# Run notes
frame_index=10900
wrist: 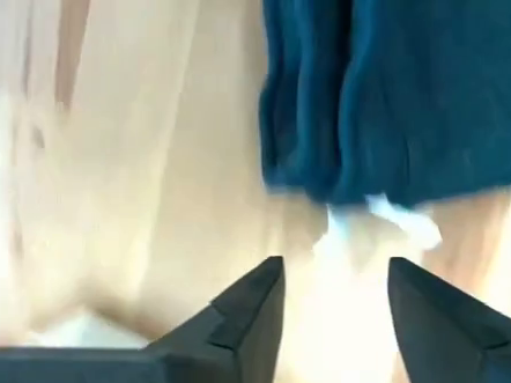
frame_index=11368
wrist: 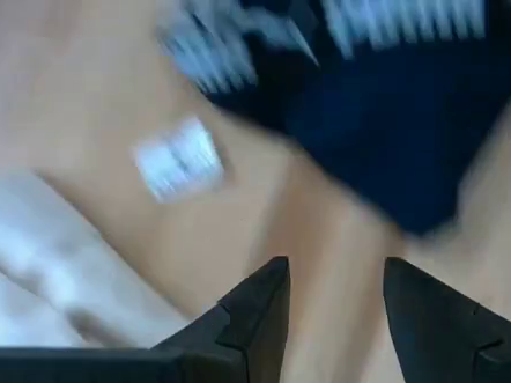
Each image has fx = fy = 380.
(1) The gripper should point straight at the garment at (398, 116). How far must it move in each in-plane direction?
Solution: Jog 4.4 cm to the right and 3.3 cm up.
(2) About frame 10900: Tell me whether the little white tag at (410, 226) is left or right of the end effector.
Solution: That's right.
